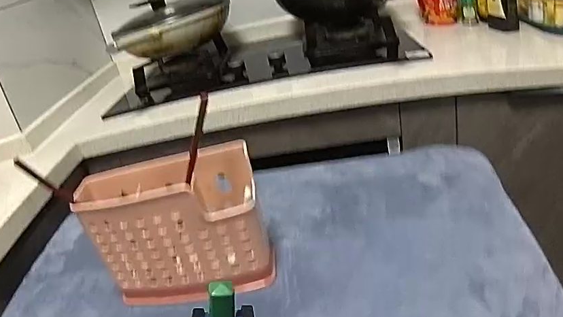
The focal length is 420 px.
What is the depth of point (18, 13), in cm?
88.2
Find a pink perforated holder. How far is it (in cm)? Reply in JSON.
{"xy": [166, 235], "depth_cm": 41.9}
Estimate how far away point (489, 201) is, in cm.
45.2
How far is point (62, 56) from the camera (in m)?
1.069
